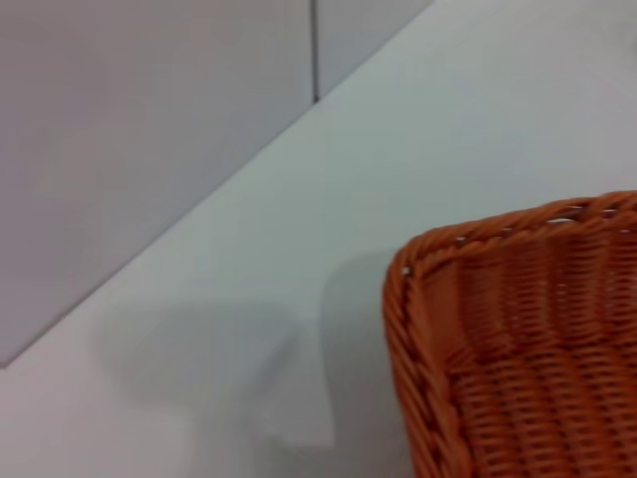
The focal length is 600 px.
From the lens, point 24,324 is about 348 mm away.
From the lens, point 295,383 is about 345 mm away.
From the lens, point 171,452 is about 332 mm away.
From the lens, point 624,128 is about 419 mm away.
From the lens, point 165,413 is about 342 mm away.
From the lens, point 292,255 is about 382 mm away.
